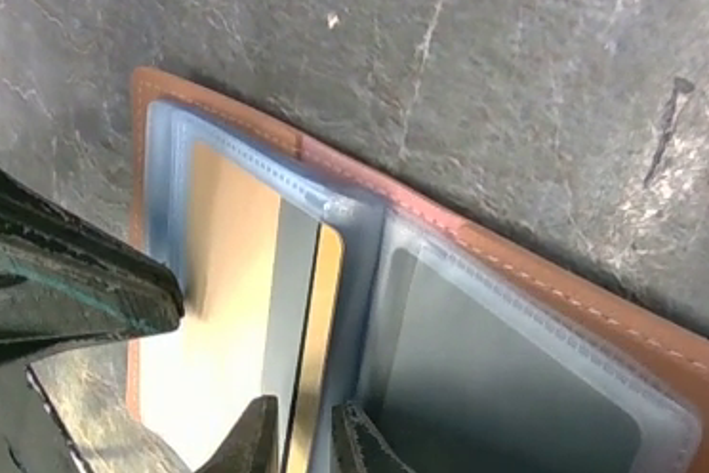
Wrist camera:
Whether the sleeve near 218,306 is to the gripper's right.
No.
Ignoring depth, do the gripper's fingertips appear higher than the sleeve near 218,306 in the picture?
No.
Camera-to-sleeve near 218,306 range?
Roughly 6.7 inches.
